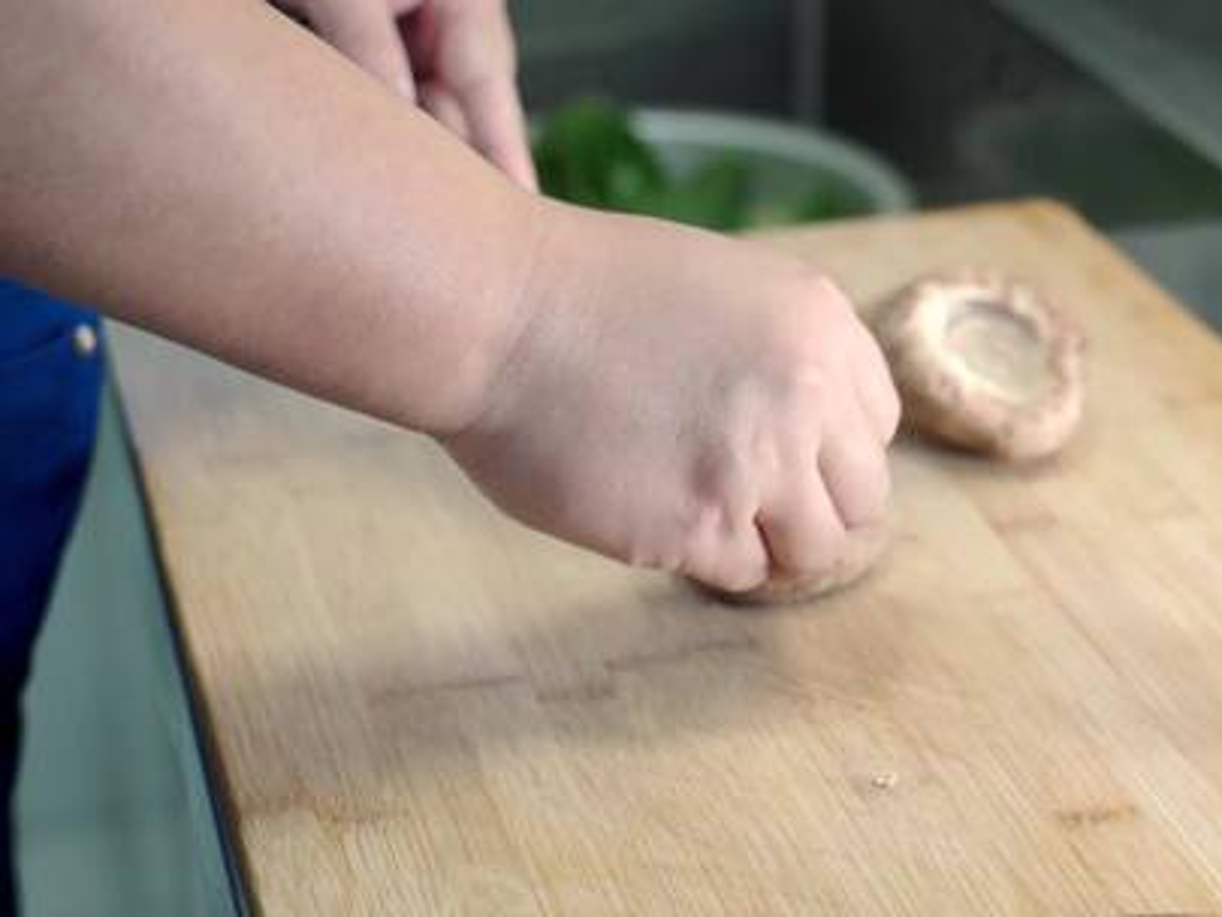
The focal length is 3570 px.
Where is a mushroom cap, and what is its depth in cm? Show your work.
Location: (982, 363)
Endpoints: (891, 300), (1072, 429)
Apparent span = sqrt((1072 - 891)^2 + (429 - 300)^2) = 222 px
Actual span: about 5.0 cm
Distance = focal length * actual span / apparent span = 3570 * 5.0 / 222 = 80.4 cm
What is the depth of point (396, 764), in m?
0.68
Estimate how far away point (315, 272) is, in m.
0.62
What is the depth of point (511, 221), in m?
0.65
